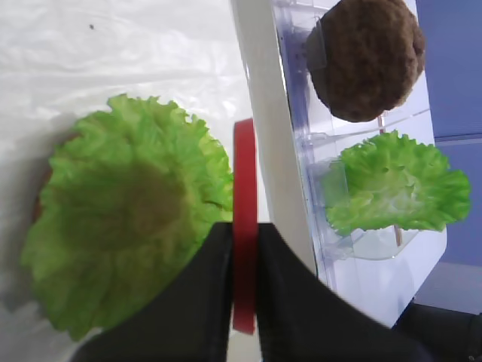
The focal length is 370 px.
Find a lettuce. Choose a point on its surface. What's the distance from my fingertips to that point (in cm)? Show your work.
Where the fingertips would meet: pixel (245, 249), depth ~ 12.1 cm
Lettuce: pixel (138, 190), depth ~ 17.5 cm
Ahead = object depth - fingertip depth = 17.5 - 12.1 = 5.4 cm
Right of the fingertips ~ -5.0 cm
Down from the fingertips ~ -1.5 cm
Straight-line distance = sqrt(ahead**2 + right**2 + down**2) = sqrt(5.4**2 + (-5.0)**2 + (-1.5)**2) = 7.5 cm
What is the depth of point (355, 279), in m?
0.373
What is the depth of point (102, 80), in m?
0.186
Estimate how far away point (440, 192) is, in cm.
29.8
